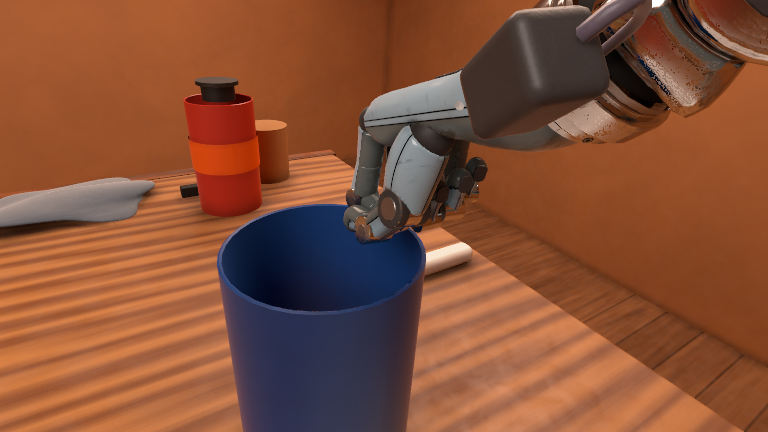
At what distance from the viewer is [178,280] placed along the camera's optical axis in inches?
24.87

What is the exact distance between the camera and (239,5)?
248.9 centimetres

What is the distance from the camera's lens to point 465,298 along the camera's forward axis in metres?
0.629

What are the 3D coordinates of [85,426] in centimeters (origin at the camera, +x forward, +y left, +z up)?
(41.2, 30.0, -21.2)

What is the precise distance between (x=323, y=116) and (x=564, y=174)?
1785 millimetres

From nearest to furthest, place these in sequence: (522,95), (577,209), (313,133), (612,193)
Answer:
(522,95) < (612,193) < (577,209) < (313,133)

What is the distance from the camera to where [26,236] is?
0.721 meters

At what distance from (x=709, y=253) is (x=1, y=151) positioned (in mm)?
3387

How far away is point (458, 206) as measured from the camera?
0.261m

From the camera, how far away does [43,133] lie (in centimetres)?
224.0

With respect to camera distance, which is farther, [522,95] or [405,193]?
[405,193]

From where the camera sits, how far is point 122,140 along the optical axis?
8.043ft

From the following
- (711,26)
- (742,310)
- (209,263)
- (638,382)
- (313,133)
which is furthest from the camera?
(313,133)

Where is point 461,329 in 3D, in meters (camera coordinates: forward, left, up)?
(0.567, -0.107, -0.157)

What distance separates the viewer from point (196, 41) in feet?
8.026

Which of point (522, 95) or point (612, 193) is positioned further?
point (612, 193)

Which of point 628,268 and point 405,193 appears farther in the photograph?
point 628,268

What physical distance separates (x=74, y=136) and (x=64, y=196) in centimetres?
194.5

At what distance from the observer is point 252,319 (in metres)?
0.250

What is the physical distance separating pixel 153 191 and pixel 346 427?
819 millimetres

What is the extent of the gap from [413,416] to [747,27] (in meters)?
0.433

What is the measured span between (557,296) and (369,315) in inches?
70.77

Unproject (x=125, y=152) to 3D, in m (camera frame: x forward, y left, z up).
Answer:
(2.485, 1.568, 0.385)
